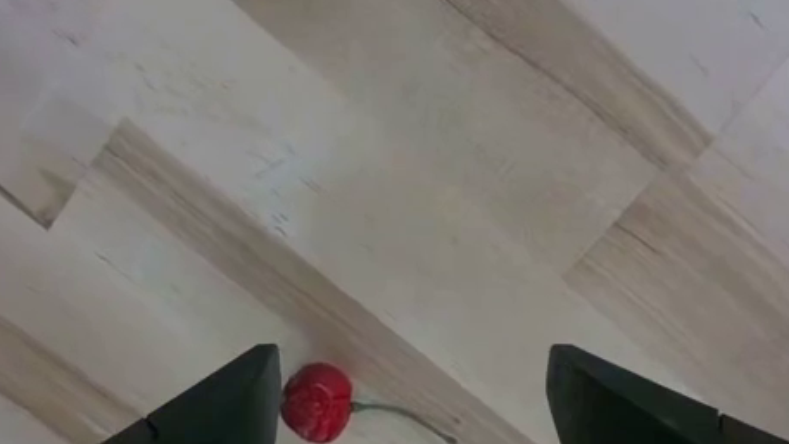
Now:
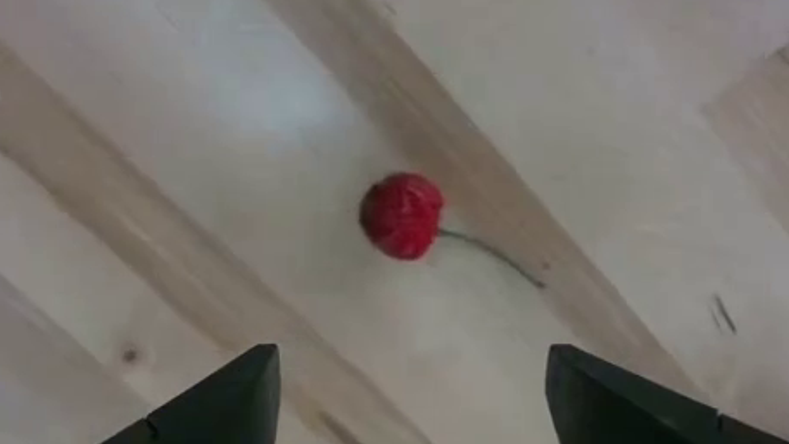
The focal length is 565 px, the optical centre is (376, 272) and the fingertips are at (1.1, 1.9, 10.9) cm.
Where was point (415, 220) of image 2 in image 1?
[326, 410]
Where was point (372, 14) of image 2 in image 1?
[266, 236]
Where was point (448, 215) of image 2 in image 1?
[359, 389]
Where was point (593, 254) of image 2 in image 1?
[493, 404]
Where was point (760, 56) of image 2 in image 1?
[601, 229]
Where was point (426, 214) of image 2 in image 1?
[334, 405]
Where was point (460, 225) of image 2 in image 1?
[372, 396]
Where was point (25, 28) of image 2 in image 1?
out of view
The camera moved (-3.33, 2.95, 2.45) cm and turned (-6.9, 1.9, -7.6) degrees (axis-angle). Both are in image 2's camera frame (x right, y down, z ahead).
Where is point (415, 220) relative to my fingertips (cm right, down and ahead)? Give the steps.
Match in image 1: (326, 410)
Lens distortion: small
Corrected for the turn = (326, 410) rotated by (6.9, -1.9, 7.6) degrees = (295, 331)
Shift in x = 295 - 415 = -120 px
Pixels from centre = 295 - 376 = -81 px
Depth = (focal length * move right - pixels from centre * move ahead) / shift = (565 * (-3.33) - (-81) * 2.45) / (-120) = (-1881.45 - (-198.45)) / (-120) = -1683 / (-120) = 14.0 cm
Right of the camera = (x - centre x) * depth / focal length = (415 - 376) * 14.0 / 565 = 1.0 cm
Down from the camera = (y - centre y) * depth / focal length = (220 - 272) * 14.0 / 565 = -1.3 cm
Offset = (right, down, depth) - fingertips = (1.0, -1.3, 14.0) - (1.1, 1.9, 10.9) = (-0.1, -3.2, 3.1) cm
Between the fingers? no
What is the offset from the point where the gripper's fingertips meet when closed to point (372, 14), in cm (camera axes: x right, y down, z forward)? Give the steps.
Match in image 1: (266, 236)
Lens distortion: small
Corrected for the turn = (266, 236) rotated by (6.9, -1.9, 7.6) degrees = (255, 151)
Shift in y = 151 - 14 = 137 px
Pixels from centre = 151 - 272 = -121 px
Depth = (focal length * move down - pixels from centre * move ahead) / shift = (565 * 2.95 - (-121) * 2.45) / 137 = (1666.75 - (-296.45)) / 137 = 1963.2 / 137 = 14.3 cm
Right of the camera = (x - centre x) * depth / focal length = (372 - 376) * 14.3 / 565 = -0.1 cm
Down from the camera = (y - centre y) * depth / focal length = (14 - 272) * 14.3 / 565 = -6.5 cm
Offset = (right, down, depth) - fingertips = (-0.1, -6.5, 14.3) - (1.1, 1.9, 10.9) = (-1.2, -8.4, 3.4) cm
Between the fingers? no
